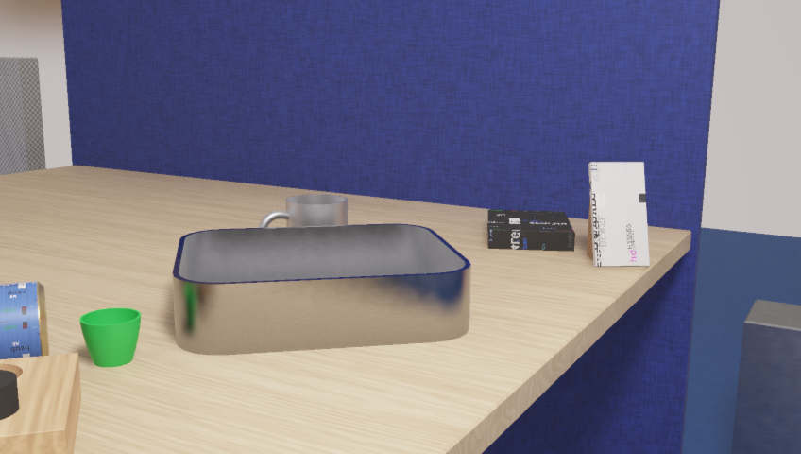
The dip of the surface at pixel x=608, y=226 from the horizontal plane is 70 degrees.
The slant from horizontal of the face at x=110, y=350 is 76 degrees.
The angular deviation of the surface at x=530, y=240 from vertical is 0 degrees.
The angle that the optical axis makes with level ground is 12 degrees.
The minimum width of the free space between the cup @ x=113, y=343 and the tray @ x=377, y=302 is 0.034 m.
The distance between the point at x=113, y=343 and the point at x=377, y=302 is 0.223 m.
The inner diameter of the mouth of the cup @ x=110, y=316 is 0.045 m.
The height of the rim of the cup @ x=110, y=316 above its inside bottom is 0.036 m.
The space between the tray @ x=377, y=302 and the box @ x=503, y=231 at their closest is 0.188 m.
